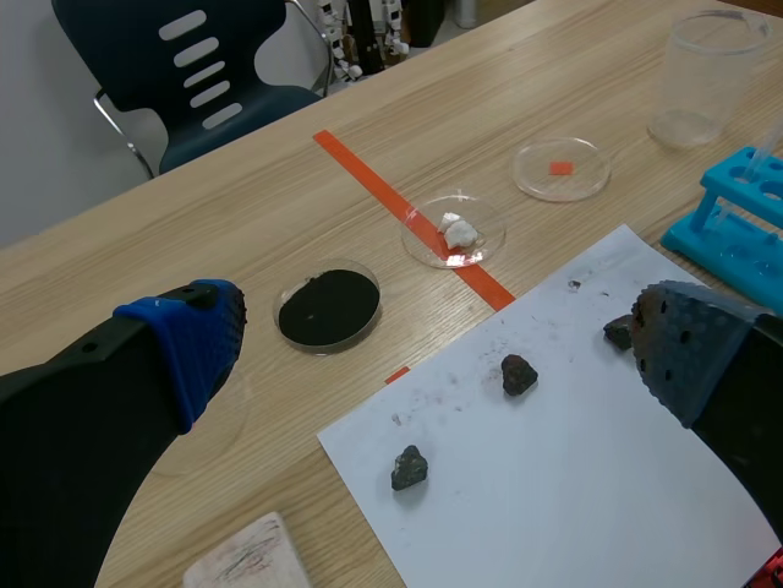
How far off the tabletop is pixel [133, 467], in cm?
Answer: 23.4 centimetres
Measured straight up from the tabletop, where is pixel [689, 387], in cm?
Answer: 21.9 centimetres
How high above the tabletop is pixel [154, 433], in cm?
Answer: 23.3 centimetres
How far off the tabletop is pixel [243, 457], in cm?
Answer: 0.0 centimetres
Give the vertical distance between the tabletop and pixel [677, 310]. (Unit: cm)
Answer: 22.6 centimetres
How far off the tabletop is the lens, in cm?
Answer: 30.6 centimetres
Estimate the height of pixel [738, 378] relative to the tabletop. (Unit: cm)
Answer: 22.9 centimetres
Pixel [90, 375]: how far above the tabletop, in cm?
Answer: 25.2 centimetres
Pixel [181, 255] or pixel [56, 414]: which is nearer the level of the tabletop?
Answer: pixel [181, 255]
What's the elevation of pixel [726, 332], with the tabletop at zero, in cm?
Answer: 23.3 centimetres
